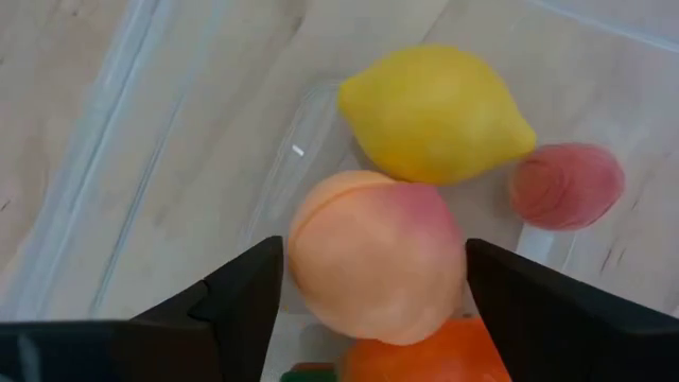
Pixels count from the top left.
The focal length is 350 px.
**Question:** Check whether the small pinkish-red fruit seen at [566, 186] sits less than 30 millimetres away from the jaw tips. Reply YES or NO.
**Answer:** NO.

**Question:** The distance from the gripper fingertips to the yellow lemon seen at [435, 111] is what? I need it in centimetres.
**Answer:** 4.7 centimetres.

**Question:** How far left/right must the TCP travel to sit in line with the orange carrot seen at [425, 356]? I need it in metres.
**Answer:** 0.014 metres to the right.

